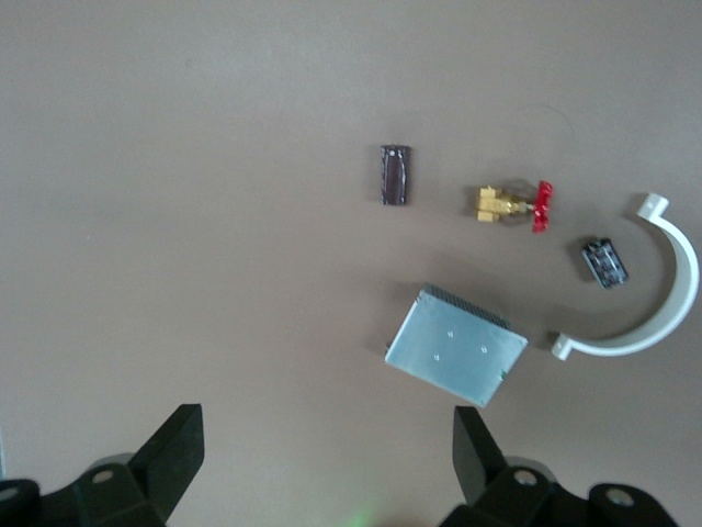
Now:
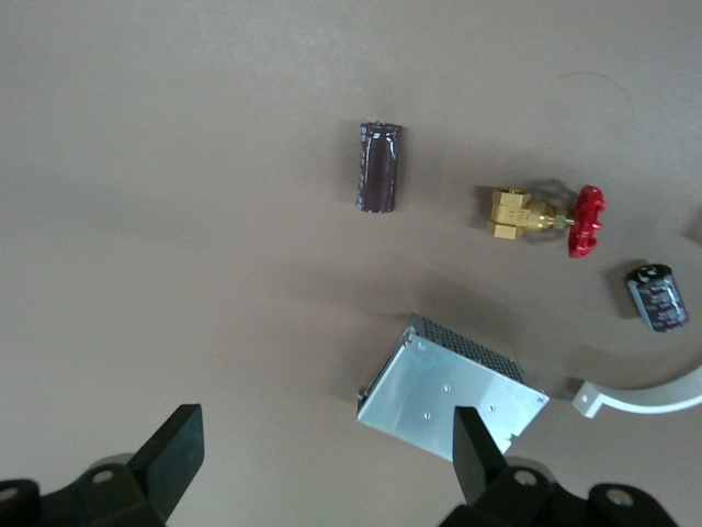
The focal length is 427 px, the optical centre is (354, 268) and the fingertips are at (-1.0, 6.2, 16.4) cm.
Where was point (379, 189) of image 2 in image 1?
[394, 190]
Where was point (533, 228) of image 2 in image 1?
[505, 213]
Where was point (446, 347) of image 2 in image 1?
[448, 302]
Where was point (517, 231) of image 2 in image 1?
[493, 215]
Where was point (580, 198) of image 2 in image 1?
[538, 190]
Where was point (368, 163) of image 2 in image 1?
[386, 172]
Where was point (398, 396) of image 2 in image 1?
[414, 342]
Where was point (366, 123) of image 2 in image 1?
[385, 145]
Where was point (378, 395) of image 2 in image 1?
[400, 341]
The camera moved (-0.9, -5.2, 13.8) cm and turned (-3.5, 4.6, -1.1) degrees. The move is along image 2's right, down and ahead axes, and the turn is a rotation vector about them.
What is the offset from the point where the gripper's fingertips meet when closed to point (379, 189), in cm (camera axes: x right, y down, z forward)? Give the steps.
Same point in image 1: (394, 190)
Lens distortion: small
Corrected for the turn = (394, 190) rotated by (3.5, -4.6, 1.1) degrees = (362, 164)
Disparity in y = 164 - 189 = -25 px
Pixels from centre = 164 - 268 = -104 px
Depth = (focal length · move down - pixels from centre · move ahead) / disparity = (427 · (-5.2) - (-104) · 13.8) / (-25) = (-2220.4 - (-1435.2)) / (-25) = -785.2 / (-25) = 31.4 cm
Right of the camera = (x - centre x) · depth / focal length = (379 - 354) · 31.4 / 427 = 1.8 cm
Down from the camera = (y - centre y) · depth / focal length = (189 - 268) · 31.4 / 427 = -5.8 cm
From the fingertips = (right, down, depth) - fingertips = (1.8, -5.8, 31.4) - (-1.0, 6.2, 16.4) = (2.8, -12.0, 15.0) cm
Between the fingers? no
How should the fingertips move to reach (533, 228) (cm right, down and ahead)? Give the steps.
Same point in image 1: (505, 213)
Lens distortion: small
Corrected for the turn = (505, 213) rotated by (3.5, -4.6, 1.1) degrees = (470, 190)
Disparity in x = 470 - 533 = -63 px
Pixels from centre = 470 - 354 = 116 px
Depth = (focal length · move right - pixels from centre · move ahead) / disparity = (427 · (-0.9) - 116 · 13.8) / (-63) = (-384.3 - 1600.8) / (-63) = -1985.1 / (-63) = 31.5 cm
Right of the camera = (x - centre x) · depth / focal length = (533 - 354) · 31.5 / 427 = 13.2 cm
Down from the camera = (y - centre y) · depth / focal length = (228 - 268) · 31.5 / 427 = -3.0 cm
From the fingertips = (right, down, depth) - fingertips = (13.2, -3.0, 31.5) - (-1.0, 6.2, 16.4) = (14.2, -9.2, 15.1) cm
Between the fingers? no
